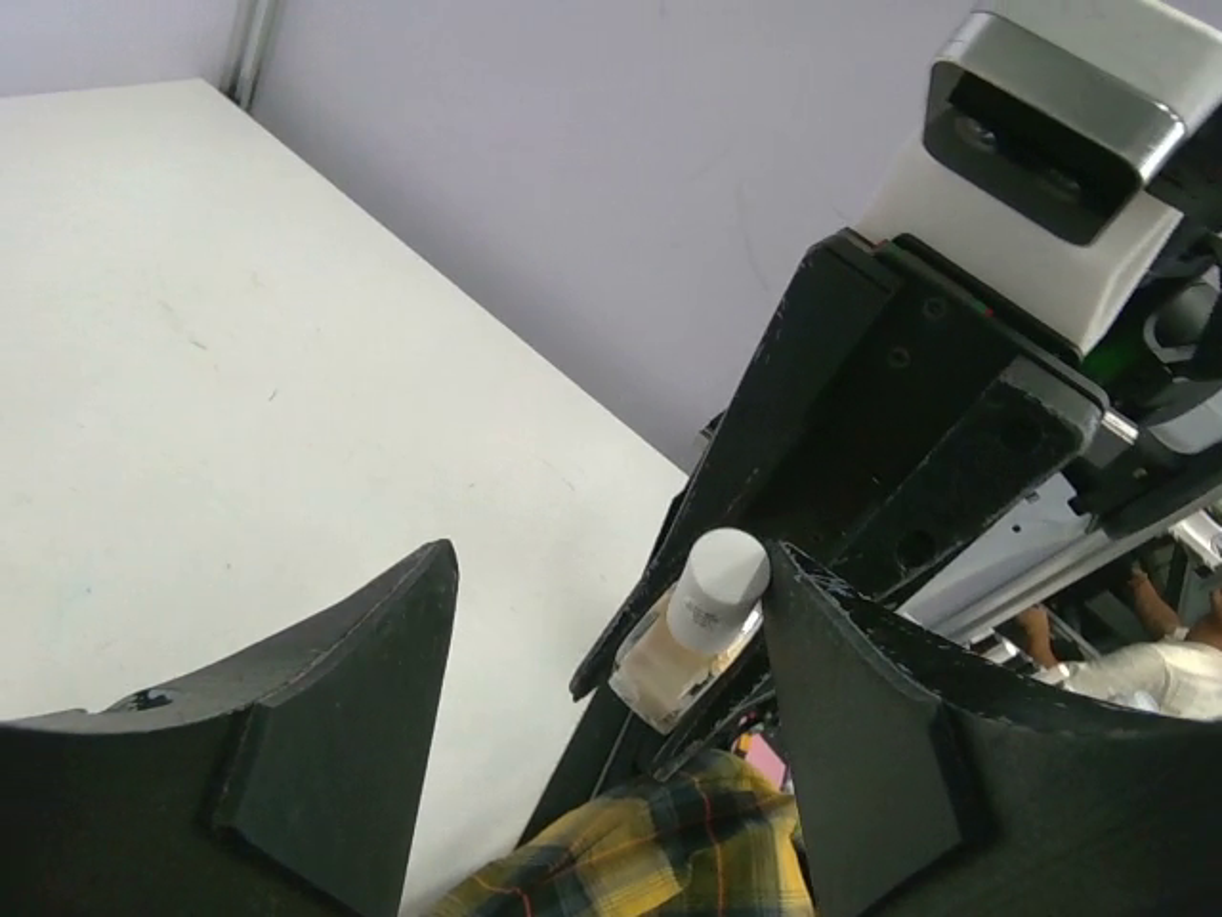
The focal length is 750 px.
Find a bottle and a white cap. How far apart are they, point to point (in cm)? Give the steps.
Bottle: at (694, 631), depth ≈ 15.3 cm
White cap: at (722, 581), depth ≈ 14.1 cm
Difference in the image plane ≈ 1.3 cm
Depth difference = 15.3 − 14.1 = 1.2 cm
Straight-line distance = √(difference in the image plane² + depth difference²) = √(1.3² + 1.2²) = 1.8 cm
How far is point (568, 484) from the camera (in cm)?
70.5
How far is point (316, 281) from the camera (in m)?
0.685
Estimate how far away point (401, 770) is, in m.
0.112
